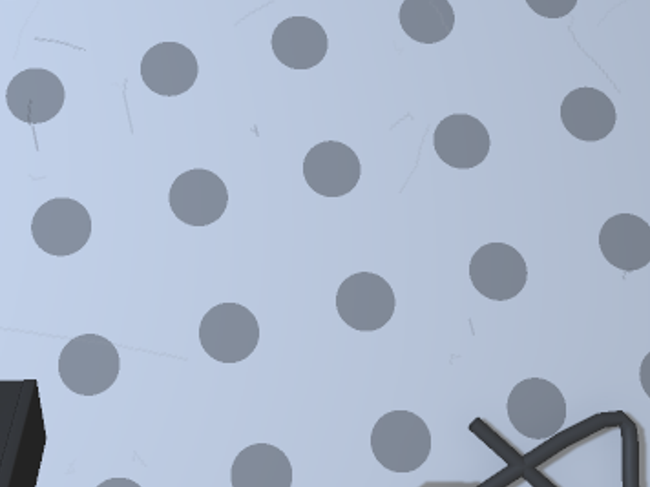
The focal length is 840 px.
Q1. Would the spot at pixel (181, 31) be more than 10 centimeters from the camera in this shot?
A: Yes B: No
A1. A

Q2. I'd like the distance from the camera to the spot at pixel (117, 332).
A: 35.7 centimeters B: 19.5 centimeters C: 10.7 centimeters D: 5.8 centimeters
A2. B

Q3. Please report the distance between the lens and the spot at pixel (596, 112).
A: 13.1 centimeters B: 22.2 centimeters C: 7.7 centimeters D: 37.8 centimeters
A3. B

